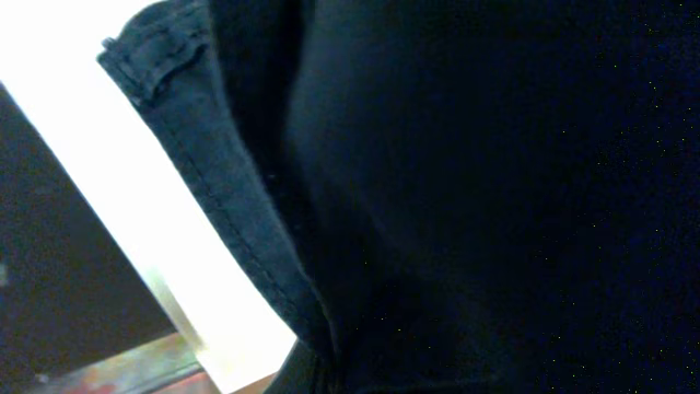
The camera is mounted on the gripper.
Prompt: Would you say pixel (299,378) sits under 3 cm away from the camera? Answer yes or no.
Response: no

